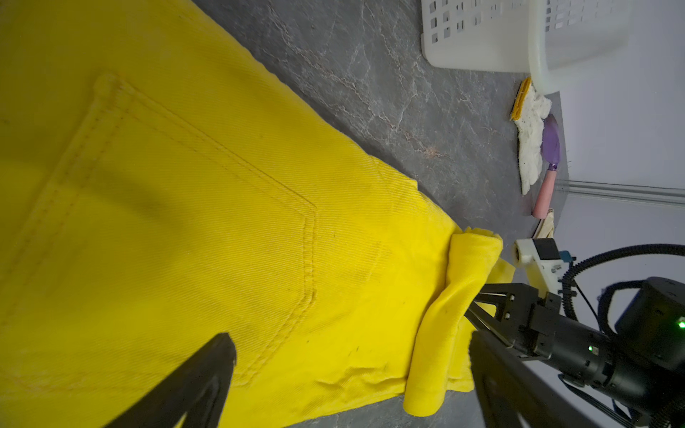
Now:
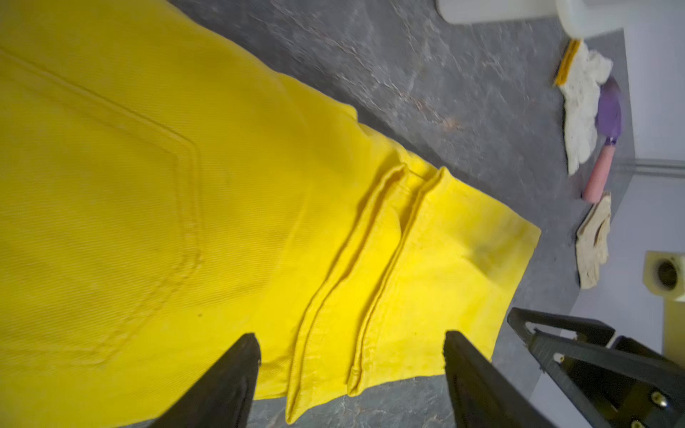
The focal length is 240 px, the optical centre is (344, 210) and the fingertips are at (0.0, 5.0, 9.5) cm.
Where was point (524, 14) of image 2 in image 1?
[499, 69]
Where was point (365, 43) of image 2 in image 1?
[363, 80]
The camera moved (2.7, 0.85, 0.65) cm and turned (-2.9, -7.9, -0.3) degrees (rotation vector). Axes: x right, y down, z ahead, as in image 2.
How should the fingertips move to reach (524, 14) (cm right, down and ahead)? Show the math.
Same point in image 1: (499, 69)
Lens distortion: small
With the camera's turn undone = (499, 69) rotated by (2.9, 7.9, 0.3) degrees = (559, 36)
Shift in x = 559 − 524 = 35 px
Pixels from centre = 559 − 344 = 215 px
Depth = (focal length × move right − pixels from centre × move ahead) ÷ shift = (240 × 2.7 − 215 × 0.65) ÷ 35 = (648 − 139.75) ÷ 35 = 508.25 ÷ 35 = 14.5 cm
Right of the camera ≈ 10.9 cm
Down from the camera ≈ -11.1 cm
Offset = (right, down, depth) − fingertips = (10.9, -11.1, 14.5) − (0.0, 5.0, 9.5) = (10.9, -16.1, 5.0) cm
Between the fingers? no
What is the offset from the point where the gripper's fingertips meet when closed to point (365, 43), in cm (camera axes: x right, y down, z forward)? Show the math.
Same point in image 1: (363, 80)
Lens distortion: small
With the camera's turn undone = (363, 80) rotated by (2.9, 7.9, 0.3) degrees = (399, 61)
Shift in x = 399 − 365 = 34 px
Pixels from centre = 399 − 344 = 55 px
Depth = (focal length × move right − pixels from centre × move ahead) ÷ shift = (240 × 2.7 − 55 × 0.65) ÷ 34 = (648 − 35.75) ÷ 34 = 612.25 ÷ 34 = 18.0 cm
Right of the camera ≈ 1.6 cm
Down from the camera ≈ -11.8 cm
Offset = (right, down, depth) − fingertips = (1.6, -11.8, 18.0) − (0.0, 5.0, 9.5) = (1.6, -16.8, 8.5) cm
Between the fingers? no
